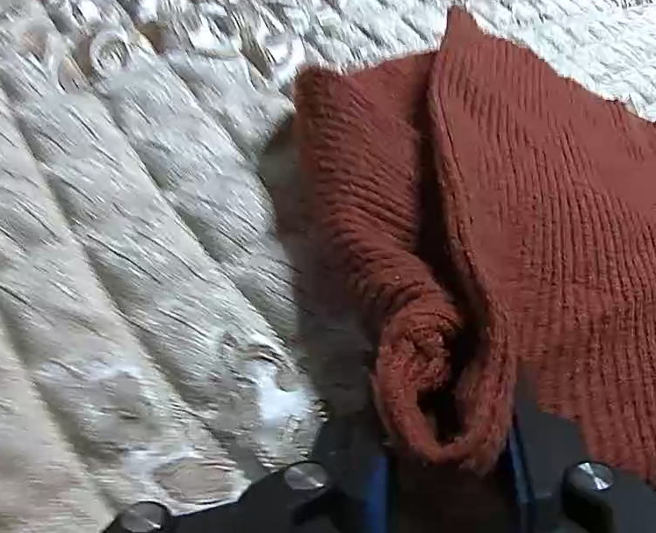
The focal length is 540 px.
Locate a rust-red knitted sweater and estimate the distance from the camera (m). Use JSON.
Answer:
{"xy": [633, 260], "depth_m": 0.155}

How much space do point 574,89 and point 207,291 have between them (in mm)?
193

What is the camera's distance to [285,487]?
0.080m

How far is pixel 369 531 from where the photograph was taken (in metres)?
0.073

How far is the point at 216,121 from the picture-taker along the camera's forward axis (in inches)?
6.93

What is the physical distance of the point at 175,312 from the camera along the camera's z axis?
136 mm

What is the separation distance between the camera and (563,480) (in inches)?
3.00

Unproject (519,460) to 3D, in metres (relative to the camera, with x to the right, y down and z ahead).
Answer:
(0.031, 0.034, 0.084)

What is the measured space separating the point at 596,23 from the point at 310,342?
0.335m

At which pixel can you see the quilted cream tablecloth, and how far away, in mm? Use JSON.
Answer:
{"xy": [10, 242], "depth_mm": 132}

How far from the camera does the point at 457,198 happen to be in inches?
5.46

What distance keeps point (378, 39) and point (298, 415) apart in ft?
0.575

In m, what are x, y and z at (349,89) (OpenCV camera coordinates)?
(0.005, -0.054, 0.159)

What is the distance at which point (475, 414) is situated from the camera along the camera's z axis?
3.64 inches

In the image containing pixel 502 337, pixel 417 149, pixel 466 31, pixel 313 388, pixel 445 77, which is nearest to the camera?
pixel 502 337

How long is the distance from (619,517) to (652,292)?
4.29 inches

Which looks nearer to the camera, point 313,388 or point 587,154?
point 313,388

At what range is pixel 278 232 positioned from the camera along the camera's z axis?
0.158 meters

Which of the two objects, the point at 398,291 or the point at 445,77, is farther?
the point at 445,77
